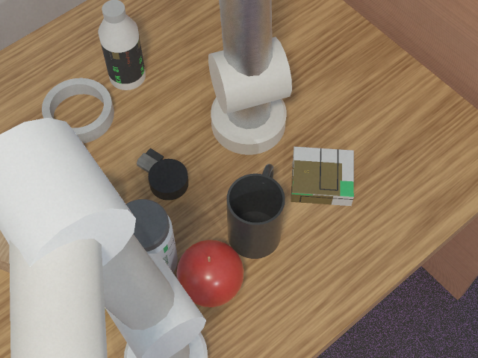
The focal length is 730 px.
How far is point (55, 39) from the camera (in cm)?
112.4
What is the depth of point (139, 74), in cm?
106.1
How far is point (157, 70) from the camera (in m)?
1.09
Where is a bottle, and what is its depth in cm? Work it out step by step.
Pixel: (121, 47)
Endpoints: (102, 49), (139, 40)
Span in the image = sqrt((139 - 102)**2 + (49 - 40)**2) = 38 px
Physical span ~ 5.2 cm
Depth = focal length * physical span / span in the image = 730 * 5.2 / 38 = 99.9 cm
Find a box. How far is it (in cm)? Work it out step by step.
Pixel: (323, 176)
Endpoints: (292, 174), (353, 178)
Span in the image = sqrt((353 - 292)**2 + (178 - 174)**2) = 61 px
Physical span ~ 8.1 cm
Depth = focal length * physical span / span in the image = 730 * 8.1 / 61 = 96.9 cm
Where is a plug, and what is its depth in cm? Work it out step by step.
Pixel: (149, 159)
Endpoints: (141, 167), (156, 152)
Span in the image = sqrt((156 - 141)**2 + (167 - 152)**2) = 21 px
Physical span ~ 3.1 cm
Depth = focal length * physical span / span in the image = 730 * 3.1 / 21 = 107.8 cm
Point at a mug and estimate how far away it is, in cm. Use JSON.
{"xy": [255, 207], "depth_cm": 96.4}
